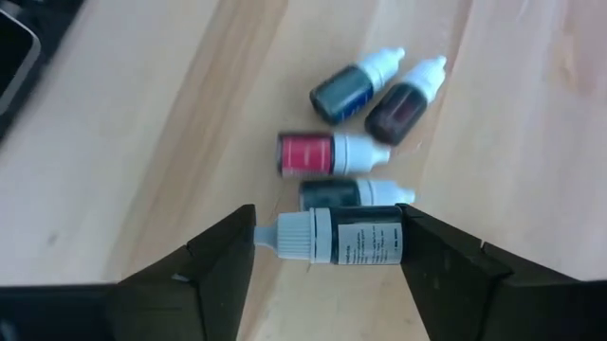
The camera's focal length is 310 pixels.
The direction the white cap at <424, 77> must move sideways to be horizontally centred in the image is left.
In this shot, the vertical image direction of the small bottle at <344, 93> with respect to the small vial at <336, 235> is up.
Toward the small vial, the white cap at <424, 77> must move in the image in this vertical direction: down.
